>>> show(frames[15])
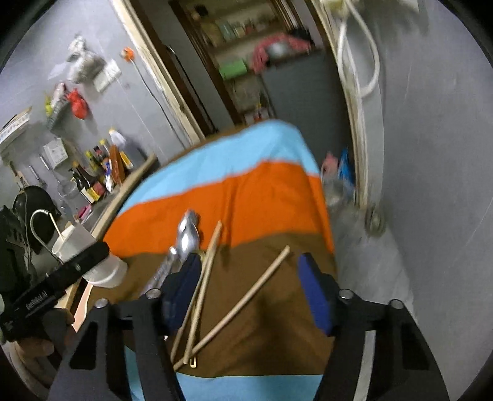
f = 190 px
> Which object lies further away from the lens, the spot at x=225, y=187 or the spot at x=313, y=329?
spot at x=225, y=187
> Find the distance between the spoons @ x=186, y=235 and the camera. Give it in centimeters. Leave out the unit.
25.6
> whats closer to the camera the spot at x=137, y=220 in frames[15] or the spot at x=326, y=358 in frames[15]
spot at x=326, y=358 in frames[15]
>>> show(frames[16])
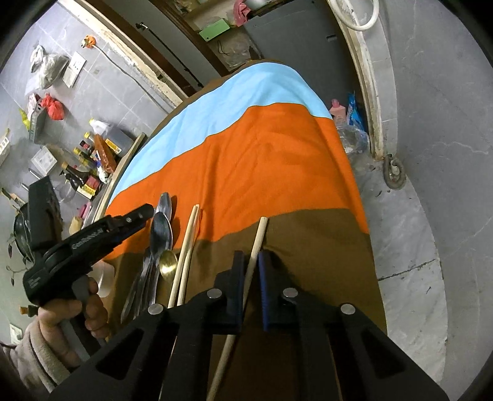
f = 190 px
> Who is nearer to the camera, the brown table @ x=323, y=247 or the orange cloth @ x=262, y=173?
brown table
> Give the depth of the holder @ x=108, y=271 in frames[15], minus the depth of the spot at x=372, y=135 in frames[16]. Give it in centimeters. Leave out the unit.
-48.0
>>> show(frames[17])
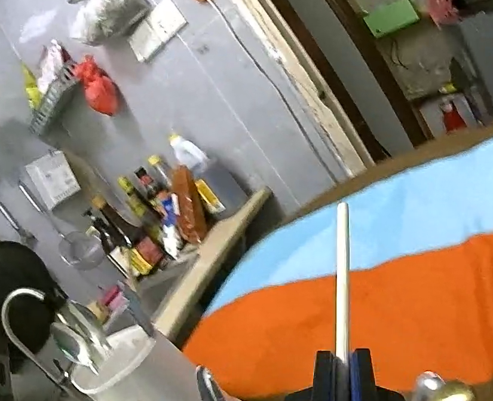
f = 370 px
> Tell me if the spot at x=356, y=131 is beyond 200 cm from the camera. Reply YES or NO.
NO
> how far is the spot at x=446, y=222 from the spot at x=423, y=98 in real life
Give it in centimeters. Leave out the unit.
175.4
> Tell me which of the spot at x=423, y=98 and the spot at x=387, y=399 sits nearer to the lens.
spot at x=387, y=399
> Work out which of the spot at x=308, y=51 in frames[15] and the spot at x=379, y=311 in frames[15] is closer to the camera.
spot at x=379, y=311 in frames[15]
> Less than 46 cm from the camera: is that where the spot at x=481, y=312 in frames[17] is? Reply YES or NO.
YES
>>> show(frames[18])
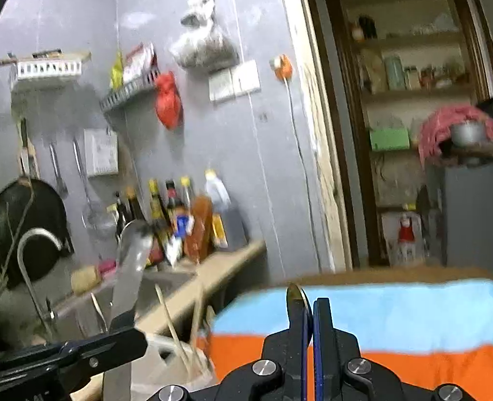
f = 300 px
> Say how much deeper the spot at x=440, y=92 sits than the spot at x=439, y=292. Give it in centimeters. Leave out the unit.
120.9
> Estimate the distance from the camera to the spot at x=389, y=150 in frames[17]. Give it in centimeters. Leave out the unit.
202.0
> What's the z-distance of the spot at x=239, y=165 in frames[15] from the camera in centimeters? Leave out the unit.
35.9
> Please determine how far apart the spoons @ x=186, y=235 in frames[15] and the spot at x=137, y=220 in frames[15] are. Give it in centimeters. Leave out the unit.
21.1
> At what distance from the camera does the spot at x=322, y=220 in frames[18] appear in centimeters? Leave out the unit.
83.8
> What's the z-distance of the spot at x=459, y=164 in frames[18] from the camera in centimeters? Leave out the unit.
90.8
